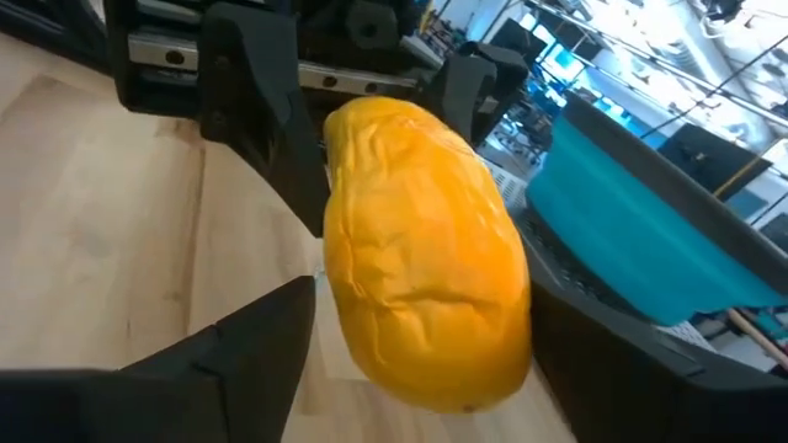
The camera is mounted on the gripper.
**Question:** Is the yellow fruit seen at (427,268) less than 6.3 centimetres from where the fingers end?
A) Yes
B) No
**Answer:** A

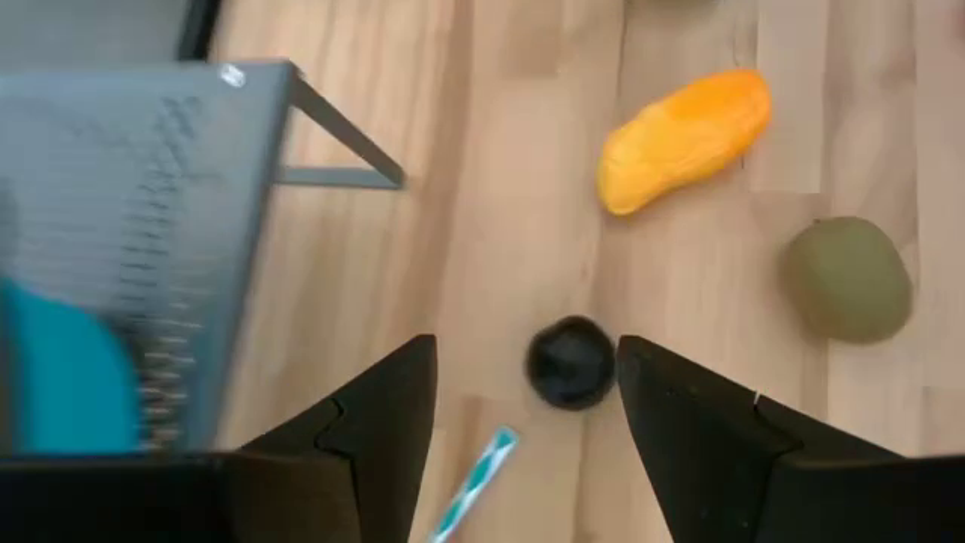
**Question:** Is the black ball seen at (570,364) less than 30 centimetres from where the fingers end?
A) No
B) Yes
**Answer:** B

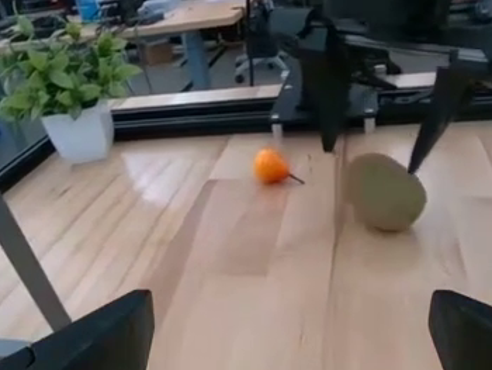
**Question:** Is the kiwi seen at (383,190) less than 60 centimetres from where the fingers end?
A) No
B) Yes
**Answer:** B

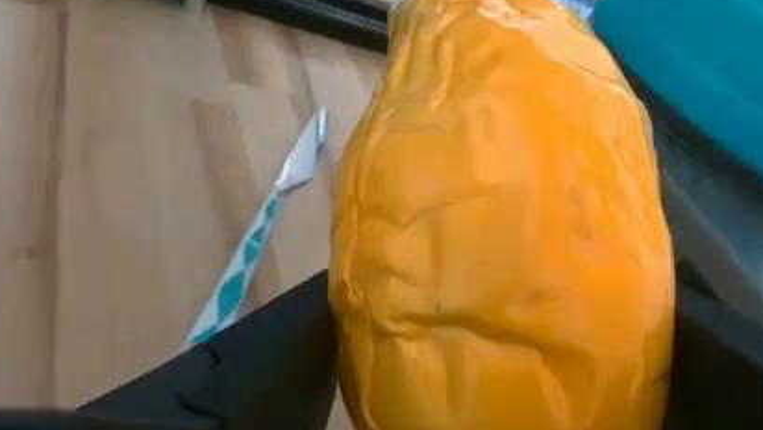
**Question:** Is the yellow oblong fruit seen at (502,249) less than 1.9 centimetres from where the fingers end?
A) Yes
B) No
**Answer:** B

